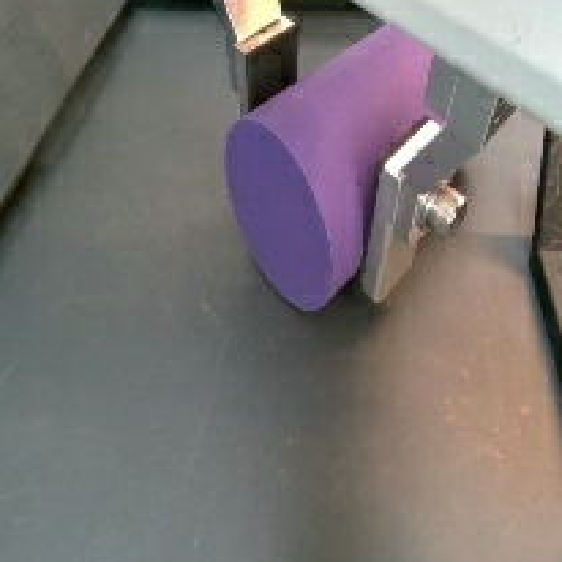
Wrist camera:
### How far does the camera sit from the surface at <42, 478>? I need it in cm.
12.0 centimeters.

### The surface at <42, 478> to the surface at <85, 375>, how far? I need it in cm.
~2.6 centimeters

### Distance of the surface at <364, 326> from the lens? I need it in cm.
Maybe 14.4 centimeters.

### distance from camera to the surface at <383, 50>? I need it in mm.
It's roughly 147 millimeters from the lens.

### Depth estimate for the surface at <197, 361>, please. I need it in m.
Maybe 0.139 meters.

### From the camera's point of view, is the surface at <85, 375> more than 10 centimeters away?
yes

